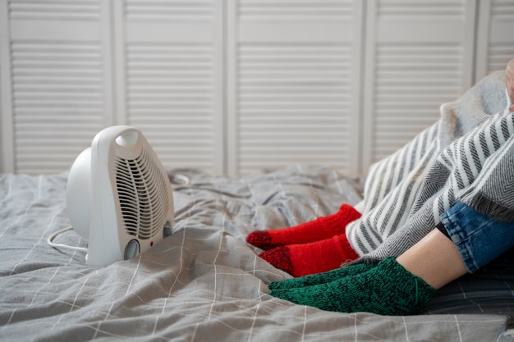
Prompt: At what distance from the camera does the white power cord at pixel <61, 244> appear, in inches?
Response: around 63.9 inches

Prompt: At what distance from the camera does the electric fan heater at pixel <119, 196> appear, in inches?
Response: around 60.5 inches

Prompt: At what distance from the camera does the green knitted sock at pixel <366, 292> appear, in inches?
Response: around 54.4 inches

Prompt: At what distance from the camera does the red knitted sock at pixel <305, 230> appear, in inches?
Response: around 67.6 inches

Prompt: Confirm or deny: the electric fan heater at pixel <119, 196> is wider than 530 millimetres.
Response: no

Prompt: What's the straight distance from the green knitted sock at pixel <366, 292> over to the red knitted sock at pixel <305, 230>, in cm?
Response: around 35.0 centimetres

